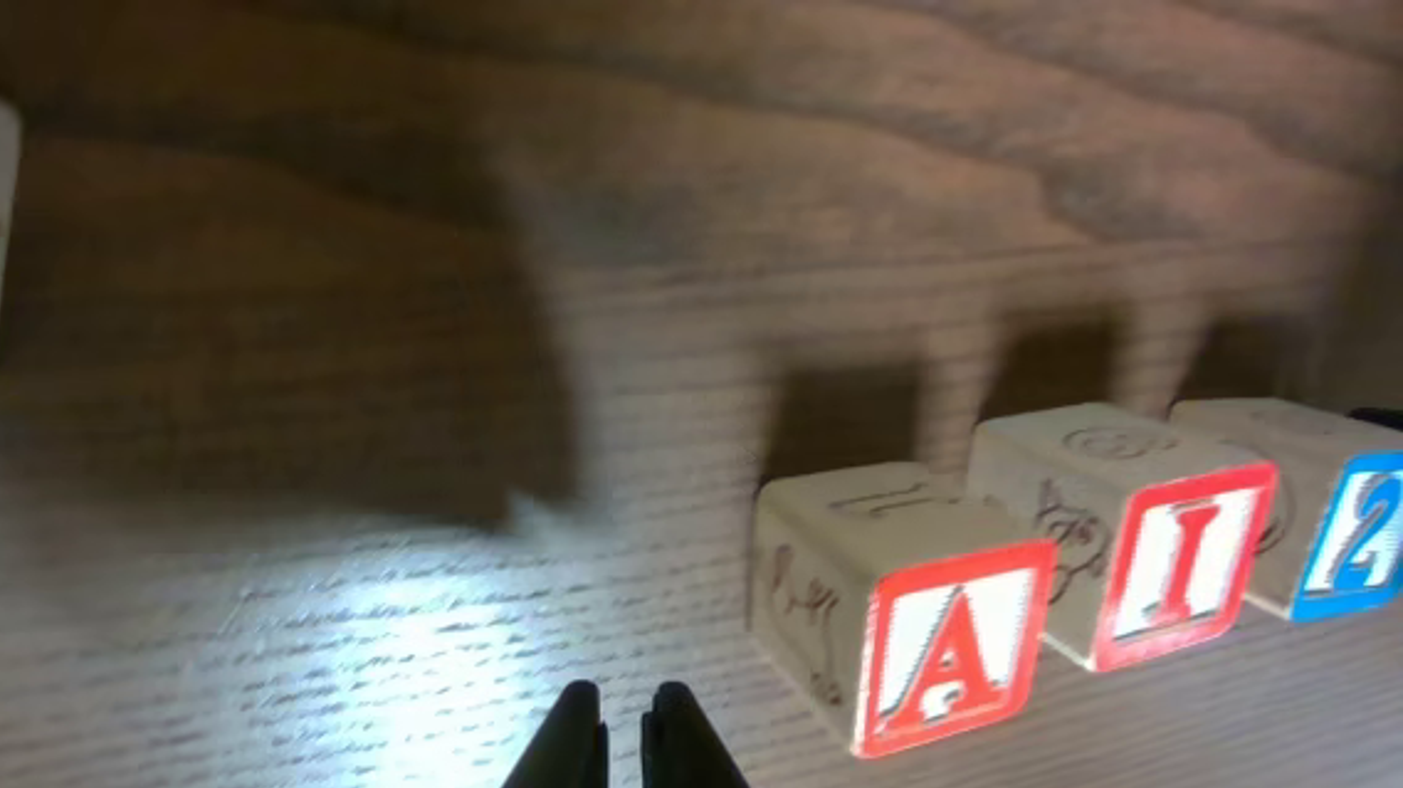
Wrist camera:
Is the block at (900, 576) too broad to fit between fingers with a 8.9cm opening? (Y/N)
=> N.
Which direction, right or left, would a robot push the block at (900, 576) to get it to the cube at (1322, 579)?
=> Right.
